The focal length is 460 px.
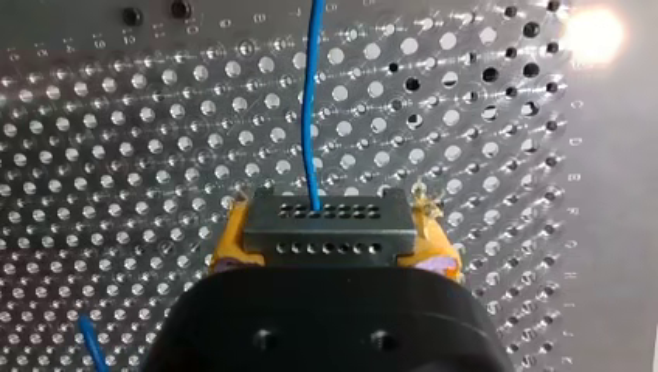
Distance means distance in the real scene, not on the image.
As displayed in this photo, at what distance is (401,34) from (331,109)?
0.055m

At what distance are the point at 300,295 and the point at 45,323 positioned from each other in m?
0.358

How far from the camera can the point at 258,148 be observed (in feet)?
0.926

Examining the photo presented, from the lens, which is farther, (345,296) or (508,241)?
(508,241)

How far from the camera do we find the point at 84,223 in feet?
1.060

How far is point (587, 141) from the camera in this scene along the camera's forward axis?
0.818ft

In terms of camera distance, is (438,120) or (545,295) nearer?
(438,120)

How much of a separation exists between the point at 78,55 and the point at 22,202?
0.390 feet

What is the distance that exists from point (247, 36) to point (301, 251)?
17.8 centimetres

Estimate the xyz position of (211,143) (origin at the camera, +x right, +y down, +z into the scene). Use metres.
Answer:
(-0.071, -0.030, 0.286)

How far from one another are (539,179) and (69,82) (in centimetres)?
28.6

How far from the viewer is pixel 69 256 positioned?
1.100 ft

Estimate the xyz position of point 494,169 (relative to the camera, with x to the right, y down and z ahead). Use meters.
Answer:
(0.094, -0.013, 0.263)

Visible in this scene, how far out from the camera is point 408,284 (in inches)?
3.27

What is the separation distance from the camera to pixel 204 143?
287mm

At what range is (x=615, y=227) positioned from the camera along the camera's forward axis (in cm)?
26.1

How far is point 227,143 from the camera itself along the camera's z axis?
28.5 centimetres

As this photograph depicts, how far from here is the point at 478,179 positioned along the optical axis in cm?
26.6

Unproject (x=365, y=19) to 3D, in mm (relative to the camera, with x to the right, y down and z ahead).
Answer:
(20, -92, 248)

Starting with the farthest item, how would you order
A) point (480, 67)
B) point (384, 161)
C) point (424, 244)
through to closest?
point (384, 161), point (480, 67), point (424, 244)

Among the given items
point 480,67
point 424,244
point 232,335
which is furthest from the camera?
point 480,67

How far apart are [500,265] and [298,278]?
0.740 ft

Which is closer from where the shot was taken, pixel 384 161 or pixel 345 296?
pixel 345 296
